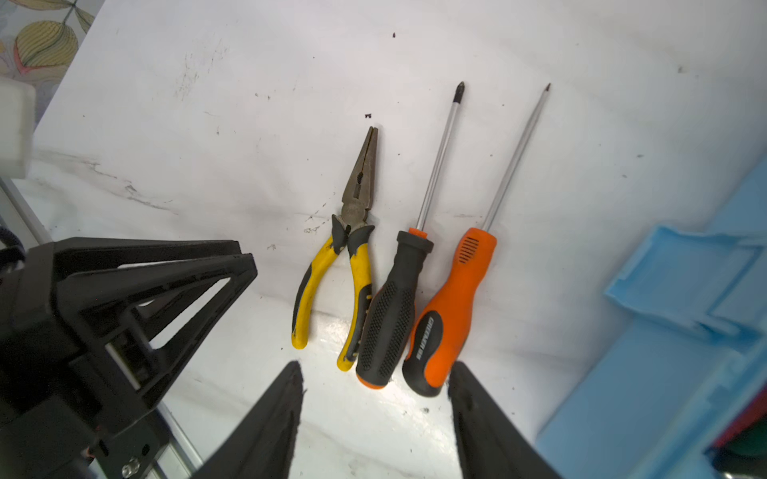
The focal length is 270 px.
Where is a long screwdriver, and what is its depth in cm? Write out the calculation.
Position in the image: (387, 328)
Edges: (370, 387), (459, 83)
Apparent size = √((459 − 370)² + (387 − 83)²) = 317 px
True size ≈ 19.6 cm
Distance from the camera = focal length × true size ÷ apparent size = 270 × 19.6 ÷ 317 = 16.7 cm
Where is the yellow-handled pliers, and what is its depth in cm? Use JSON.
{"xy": [350, 233], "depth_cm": 19.5}
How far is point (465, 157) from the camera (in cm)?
18.8
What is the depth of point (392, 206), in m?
0.20
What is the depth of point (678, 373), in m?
0.11
